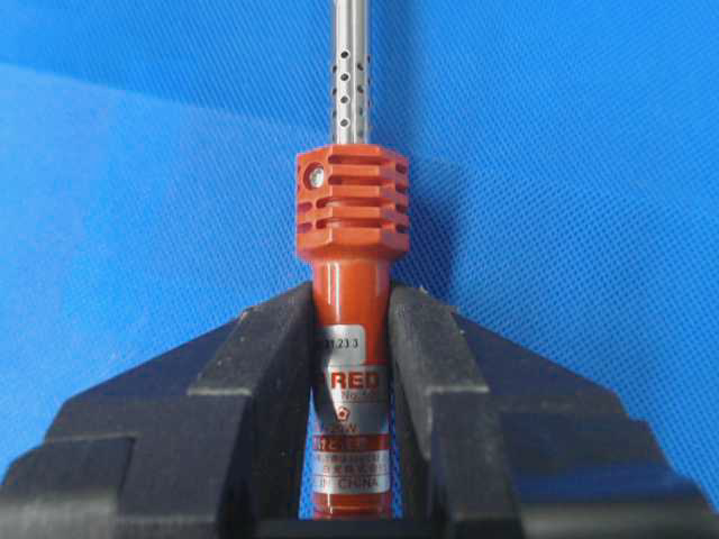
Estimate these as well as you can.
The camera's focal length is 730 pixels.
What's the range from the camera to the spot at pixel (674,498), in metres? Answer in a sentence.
Seen from the camera, the spot at pixel (674,498) lies at a depth of 0.066 m.

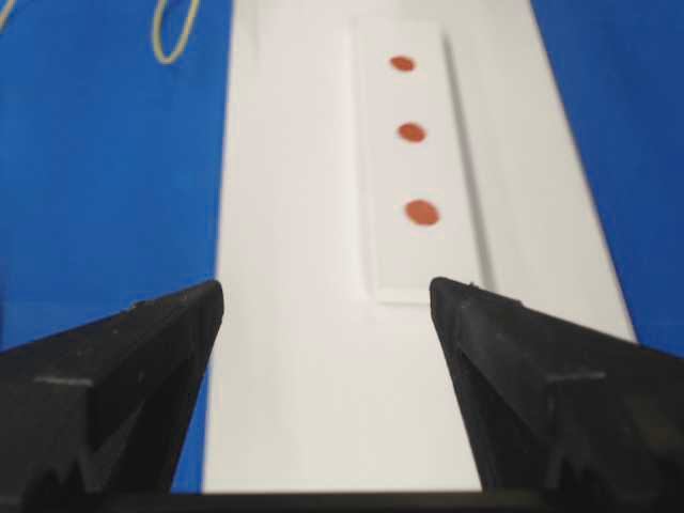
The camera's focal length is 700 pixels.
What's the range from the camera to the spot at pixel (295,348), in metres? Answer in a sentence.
Seen from the camera, the spot at pixel (295,348) lies at a depth of 0.338 m.

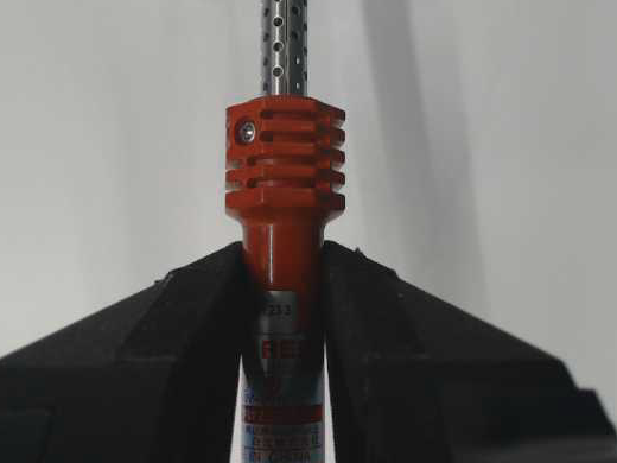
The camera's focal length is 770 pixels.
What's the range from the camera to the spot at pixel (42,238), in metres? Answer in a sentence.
Seen from the camera, the spot at pixel (42,238) lies at a depth of 0.208 m.

